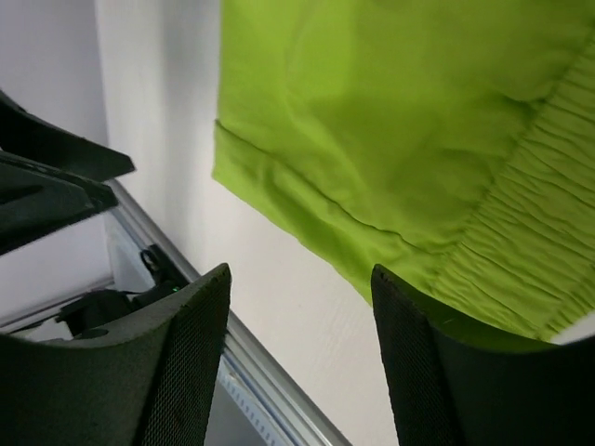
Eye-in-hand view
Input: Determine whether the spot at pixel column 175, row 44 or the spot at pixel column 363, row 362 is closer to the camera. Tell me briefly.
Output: Closer: the spot at pixel column 363, row 362
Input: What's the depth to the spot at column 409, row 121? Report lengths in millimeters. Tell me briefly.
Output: Approximately 195 mm.
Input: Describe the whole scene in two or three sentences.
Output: A bright green piece of fabric with a ribbed section lies on a pale tabletop. Two dark gripper fingers reach in from the bottom of the view, and more black, pointed parts come in from the left. A metal rail runs along the table's edge, with a blurry dark object beyond it.
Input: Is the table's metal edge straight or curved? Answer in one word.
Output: Straight
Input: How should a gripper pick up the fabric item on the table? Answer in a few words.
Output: Pinch an edge and lift gently.
